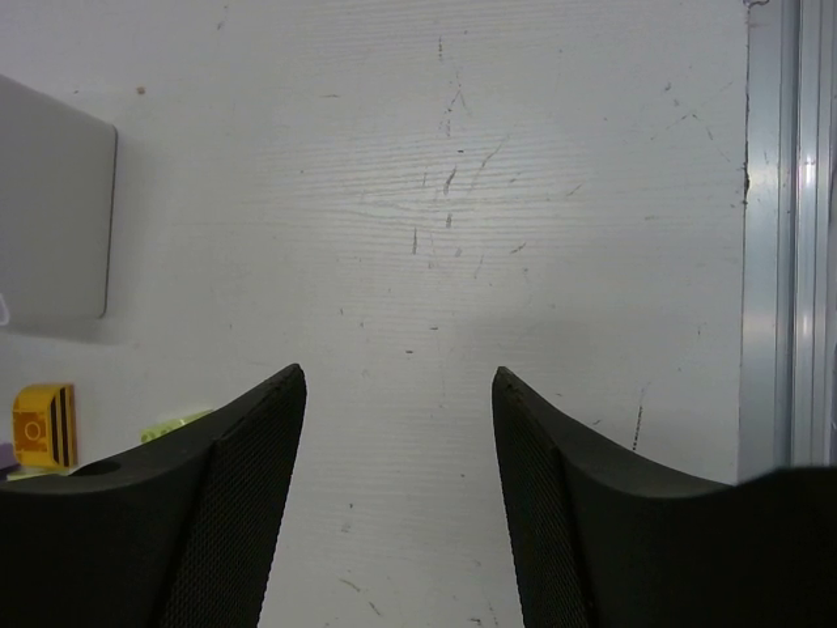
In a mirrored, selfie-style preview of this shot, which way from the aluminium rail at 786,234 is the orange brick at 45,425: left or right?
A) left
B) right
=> B) right
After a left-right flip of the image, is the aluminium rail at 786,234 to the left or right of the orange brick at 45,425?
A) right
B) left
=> B) left
